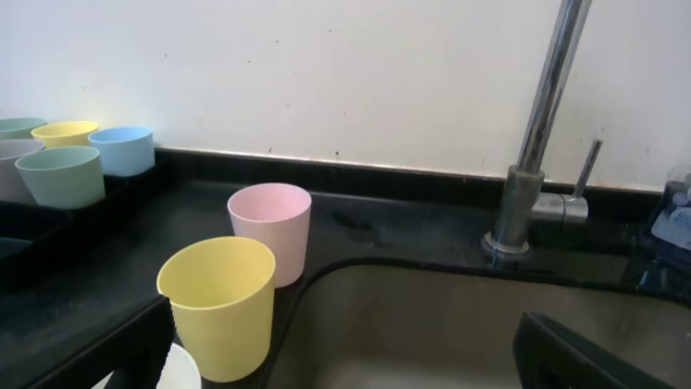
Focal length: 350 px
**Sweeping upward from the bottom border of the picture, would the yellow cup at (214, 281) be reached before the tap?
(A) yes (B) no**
A

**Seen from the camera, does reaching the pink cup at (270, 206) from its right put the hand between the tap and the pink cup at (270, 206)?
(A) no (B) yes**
B

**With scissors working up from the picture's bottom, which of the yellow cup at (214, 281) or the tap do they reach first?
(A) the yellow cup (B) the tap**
A

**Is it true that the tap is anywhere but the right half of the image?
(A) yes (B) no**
B

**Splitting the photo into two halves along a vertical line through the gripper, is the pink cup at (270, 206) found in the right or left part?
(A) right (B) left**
B

